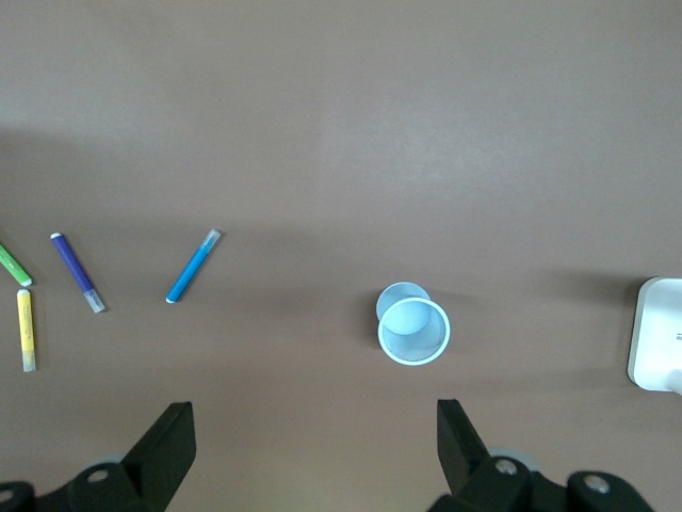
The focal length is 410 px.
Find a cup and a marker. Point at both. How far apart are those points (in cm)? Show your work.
Cup: pixel (412, 322), depth ~ 60.8 cm
Marker: pixel (199, 256), depth ~ 60.1 cm
Offset across the image ~ 32.7 cm
Depth offset = 60.8 - 60.1 = 0.7 cm
Distance = sqrt(offset across the image**2 + depth offset**2) = sqrt(32.7**2 + 0.7**2) = 32.7 cm
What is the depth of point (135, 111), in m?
0.582
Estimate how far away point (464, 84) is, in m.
0.555
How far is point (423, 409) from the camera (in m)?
0.639
